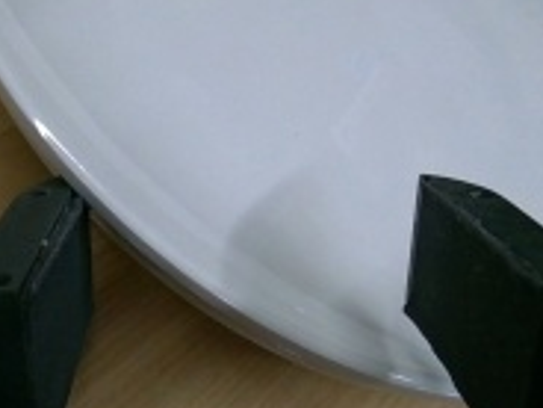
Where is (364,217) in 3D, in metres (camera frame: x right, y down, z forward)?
(0.021, 0.003, 0.153)

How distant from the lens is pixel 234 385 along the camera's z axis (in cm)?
12.5

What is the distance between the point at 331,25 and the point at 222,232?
3.76 inches

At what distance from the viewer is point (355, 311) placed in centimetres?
12.5

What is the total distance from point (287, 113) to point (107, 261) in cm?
6.5

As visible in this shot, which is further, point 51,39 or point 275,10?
point 275,10

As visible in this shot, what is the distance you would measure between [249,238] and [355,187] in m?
0.045

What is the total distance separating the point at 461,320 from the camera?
8.8 cm

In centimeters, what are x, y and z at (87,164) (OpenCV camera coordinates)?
(-2.7, -0.6, 9.0)

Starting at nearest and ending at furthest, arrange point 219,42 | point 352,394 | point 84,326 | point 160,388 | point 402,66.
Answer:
point 84,326 → point 160,388 → point 352,394 → point 219,42 → point 402,66

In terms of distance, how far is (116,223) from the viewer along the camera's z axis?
8.9 centimetres

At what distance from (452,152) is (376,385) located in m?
0.102

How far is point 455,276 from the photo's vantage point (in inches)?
3.49

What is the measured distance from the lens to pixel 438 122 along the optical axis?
192 millimetres

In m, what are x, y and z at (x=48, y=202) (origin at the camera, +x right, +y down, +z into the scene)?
(-0.030, 0.000, 0.084)

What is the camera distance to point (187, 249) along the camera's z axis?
0.094 m

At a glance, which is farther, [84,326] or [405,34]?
[405,34]

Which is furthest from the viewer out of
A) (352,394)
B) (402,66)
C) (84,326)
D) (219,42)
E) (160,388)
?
(402,66)

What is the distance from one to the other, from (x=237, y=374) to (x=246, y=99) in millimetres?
67

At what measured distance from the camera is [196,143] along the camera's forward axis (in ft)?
0.443

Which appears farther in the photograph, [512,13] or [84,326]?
[512,13]

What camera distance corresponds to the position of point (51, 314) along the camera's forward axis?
0.073 m

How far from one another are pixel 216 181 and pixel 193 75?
32mm
